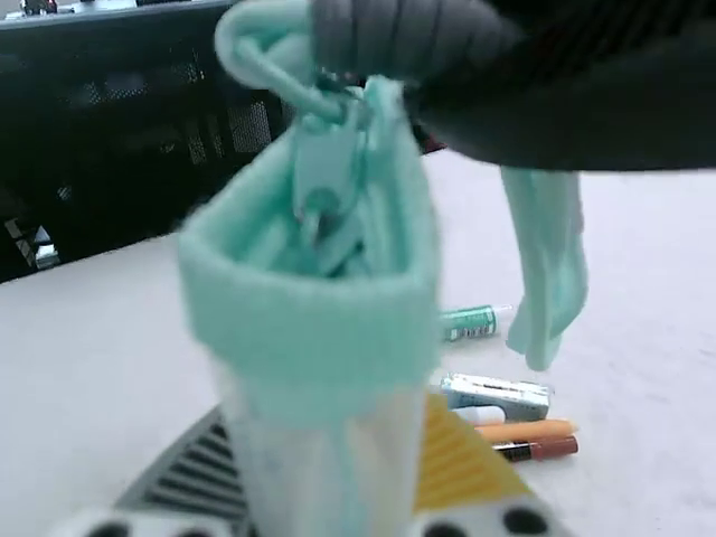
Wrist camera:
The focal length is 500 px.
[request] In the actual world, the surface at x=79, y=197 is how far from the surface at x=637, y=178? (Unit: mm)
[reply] 576 millimetres.
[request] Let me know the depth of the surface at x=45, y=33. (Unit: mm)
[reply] 385 millimetres.
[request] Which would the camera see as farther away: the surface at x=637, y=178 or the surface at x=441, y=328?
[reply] The surface at x=637, y=178.
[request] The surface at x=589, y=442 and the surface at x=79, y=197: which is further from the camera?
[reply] The surface at x=79, y=197.
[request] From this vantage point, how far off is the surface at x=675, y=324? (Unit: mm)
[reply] 330 millimetres.
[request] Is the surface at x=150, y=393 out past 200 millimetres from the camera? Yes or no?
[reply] Yes.
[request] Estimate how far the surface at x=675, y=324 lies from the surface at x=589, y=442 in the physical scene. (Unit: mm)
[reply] 118 millimetres.
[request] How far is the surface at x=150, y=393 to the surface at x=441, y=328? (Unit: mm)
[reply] 193 millimetres.
